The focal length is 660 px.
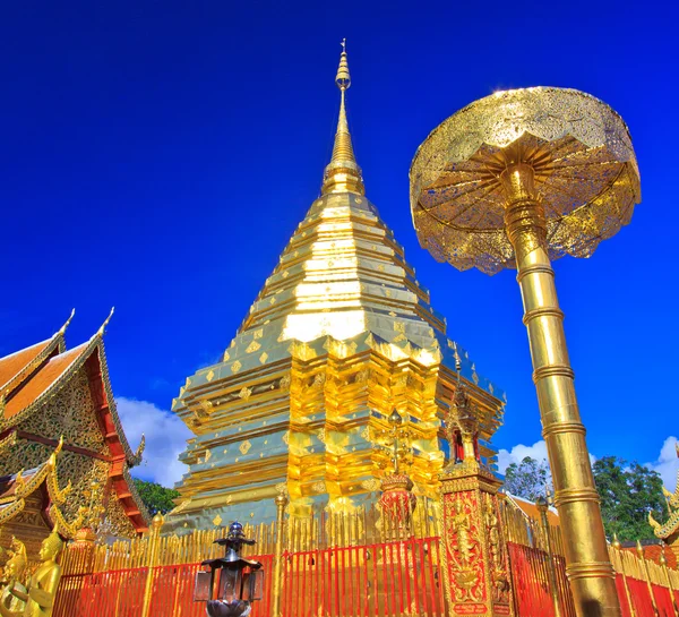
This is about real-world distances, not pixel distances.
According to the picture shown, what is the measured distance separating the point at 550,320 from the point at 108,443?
1106 cm

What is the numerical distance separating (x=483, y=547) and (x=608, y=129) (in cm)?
364

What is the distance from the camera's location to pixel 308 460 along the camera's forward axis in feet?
31.3

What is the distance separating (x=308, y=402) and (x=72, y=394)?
5.87 meters

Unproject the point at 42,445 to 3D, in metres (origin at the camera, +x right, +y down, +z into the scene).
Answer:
(-5.54, 2.55, 12.25)

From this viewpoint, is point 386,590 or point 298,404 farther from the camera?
point 298,404

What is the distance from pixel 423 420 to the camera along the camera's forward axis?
33.5 ft

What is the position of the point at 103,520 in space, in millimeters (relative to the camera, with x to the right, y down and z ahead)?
(-4588, 4115, 12781)

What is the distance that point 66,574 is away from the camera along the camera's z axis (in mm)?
7754

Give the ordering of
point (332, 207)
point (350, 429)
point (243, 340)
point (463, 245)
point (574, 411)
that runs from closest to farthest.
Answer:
point (574, 411) → point (463, 245) → point (350, 429) → point (243, 340) → point (332, 207)

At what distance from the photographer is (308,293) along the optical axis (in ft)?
39.6

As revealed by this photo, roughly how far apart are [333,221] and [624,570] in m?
9.35

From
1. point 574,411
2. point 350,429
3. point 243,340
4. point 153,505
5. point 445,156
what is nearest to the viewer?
point 574,411

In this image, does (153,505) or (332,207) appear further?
(153,505)

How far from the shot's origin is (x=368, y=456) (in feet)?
30.5

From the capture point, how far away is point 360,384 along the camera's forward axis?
10133 millimetres

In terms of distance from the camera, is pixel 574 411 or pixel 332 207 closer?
pixel 574 411

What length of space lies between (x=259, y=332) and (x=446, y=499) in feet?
24.3

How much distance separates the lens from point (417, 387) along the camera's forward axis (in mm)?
10305

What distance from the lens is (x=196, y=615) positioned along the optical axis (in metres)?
6.13

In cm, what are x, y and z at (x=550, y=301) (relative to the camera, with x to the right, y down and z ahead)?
(170, -5, 529)

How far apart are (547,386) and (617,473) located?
27740mm

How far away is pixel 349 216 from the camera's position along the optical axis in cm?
1416
